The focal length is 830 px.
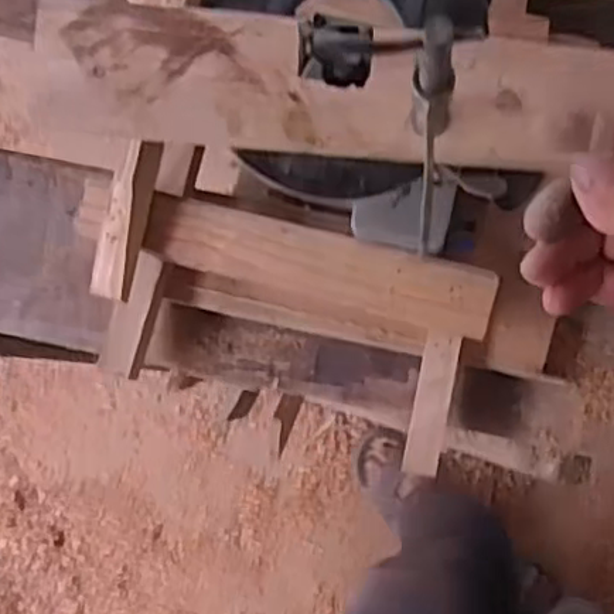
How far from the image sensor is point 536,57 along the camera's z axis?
440mm

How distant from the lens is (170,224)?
61.0 centimetres

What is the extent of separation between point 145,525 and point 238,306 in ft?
2.471

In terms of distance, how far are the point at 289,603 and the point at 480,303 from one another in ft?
2.746

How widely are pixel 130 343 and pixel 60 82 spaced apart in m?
0.216

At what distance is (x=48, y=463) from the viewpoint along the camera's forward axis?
1323 millimetres

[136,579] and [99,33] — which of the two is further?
[136,579]

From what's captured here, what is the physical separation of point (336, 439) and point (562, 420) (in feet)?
2.208

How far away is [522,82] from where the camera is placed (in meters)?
0.439

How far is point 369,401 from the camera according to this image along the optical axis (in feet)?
2.149

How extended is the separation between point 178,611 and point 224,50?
102.9 centimetres

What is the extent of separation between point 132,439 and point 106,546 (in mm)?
176

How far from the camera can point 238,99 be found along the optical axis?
0.453m

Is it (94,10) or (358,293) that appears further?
(358,293)

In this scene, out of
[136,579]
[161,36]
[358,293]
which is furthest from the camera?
[136,579]

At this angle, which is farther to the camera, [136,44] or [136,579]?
[136,579]

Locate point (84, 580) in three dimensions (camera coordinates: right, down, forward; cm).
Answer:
(-35.6, 43.9, 129.1)

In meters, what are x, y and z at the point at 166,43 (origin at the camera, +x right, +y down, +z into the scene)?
(-0.070, -0.131, 0.457)

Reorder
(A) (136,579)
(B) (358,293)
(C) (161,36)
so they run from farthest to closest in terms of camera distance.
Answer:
(A) (136,579) → (B) (358,293) → (C) (161,36)

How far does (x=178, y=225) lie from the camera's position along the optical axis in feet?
1.999

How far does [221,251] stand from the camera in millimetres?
599

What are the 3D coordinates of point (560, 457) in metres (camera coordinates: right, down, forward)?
(0.200, 0.119, 0.628)

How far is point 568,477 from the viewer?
0.633 m
